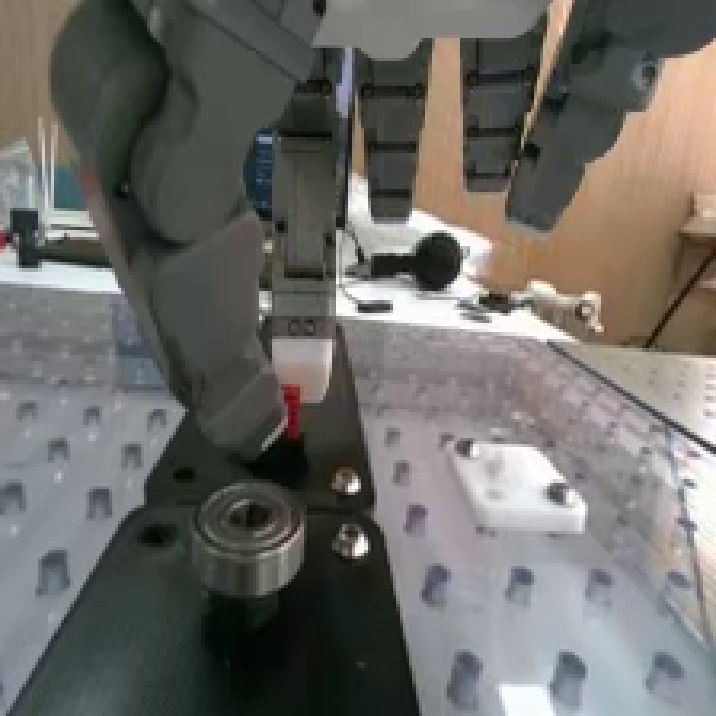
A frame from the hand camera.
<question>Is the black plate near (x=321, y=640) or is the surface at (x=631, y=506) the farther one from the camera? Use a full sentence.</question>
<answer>Of the two, the black plate near (x=321, y=640) and the surface at (x=631, y=506), the farther is the surface at (x=631, y=506).</answer>
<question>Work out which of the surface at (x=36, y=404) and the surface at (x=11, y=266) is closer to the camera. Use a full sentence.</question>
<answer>Of the surface at (x=36, y=404) and the surface at (x=11, y=266), the lower depth value goes to the surface at (x=36, y=404).</answer>
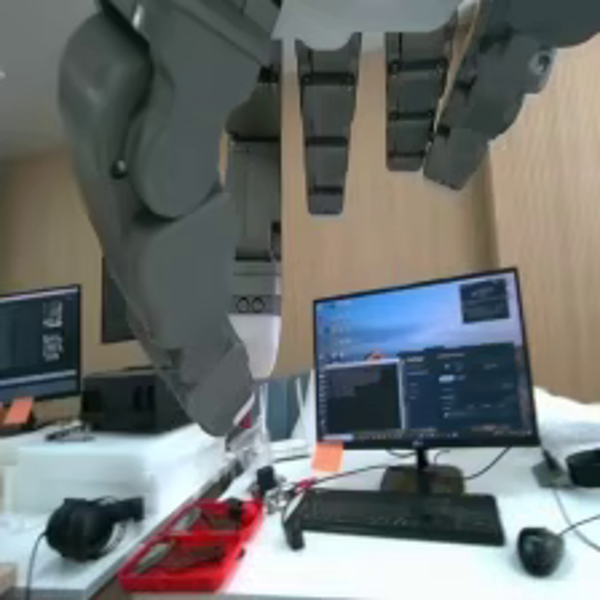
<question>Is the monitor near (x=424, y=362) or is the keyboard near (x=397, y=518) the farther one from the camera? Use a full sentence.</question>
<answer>Of the two, the monitor near (x=424, y=362) and the keyboard near (x=397, y=518), the farther is the monitor.</answer>
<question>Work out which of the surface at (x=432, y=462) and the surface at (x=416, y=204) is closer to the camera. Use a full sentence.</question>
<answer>Of the surface at (x=432, y=462) and the surface at (x=416, y=204), the lower depth value goes to the surface at (x=432, y=462).</answer>
